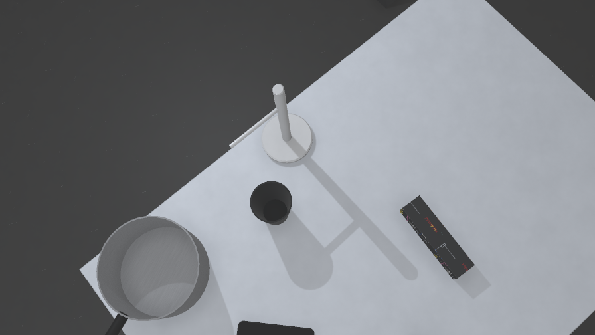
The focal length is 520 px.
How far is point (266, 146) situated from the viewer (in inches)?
46.01

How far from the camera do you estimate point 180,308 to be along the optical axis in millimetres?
1006

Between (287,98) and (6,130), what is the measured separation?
1092mm

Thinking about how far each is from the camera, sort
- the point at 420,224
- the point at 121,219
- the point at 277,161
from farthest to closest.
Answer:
the point at 121,219 > the point at 277,161 > the point at 420,224

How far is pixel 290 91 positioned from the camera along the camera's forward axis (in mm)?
2023

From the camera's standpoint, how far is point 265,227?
3.727ft

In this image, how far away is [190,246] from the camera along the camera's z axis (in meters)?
1.127

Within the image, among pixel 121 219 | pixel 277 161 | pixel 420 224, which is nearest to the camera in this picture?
pixel 420 224

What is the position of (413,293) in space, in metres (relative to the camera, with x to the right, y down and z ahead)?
(0.241, 0.262, 1.089)

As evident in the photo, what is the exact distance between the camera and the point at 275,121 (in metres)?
1.183

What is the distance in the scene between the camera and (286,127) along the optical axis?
3.548ft

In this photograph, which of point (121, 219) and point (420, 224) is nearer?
point (420, 224)

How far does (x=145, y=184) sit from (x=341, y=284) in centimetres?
109.0

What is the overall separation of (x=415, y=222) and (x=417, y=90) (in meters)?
0.315

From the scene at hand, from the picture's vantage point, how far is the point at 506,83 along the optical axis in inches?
47.30

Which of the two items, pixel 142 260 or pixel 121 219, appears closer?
pixel 142 260

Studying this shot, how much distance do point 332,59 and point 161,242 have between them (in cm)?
117.0

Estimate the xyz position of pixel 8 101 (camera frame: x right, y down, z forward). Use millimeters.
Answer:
(-1131, -259, 2055)

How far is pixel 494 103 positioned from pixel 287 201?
1.719ft

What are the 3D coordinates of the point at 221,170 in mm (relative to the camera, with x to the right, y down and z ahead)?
(-170, 7, 1173)

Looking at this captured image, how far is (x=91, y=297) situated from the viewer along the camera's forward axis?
1.849 metres

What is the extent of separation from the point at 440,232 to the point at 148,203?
3.922ft
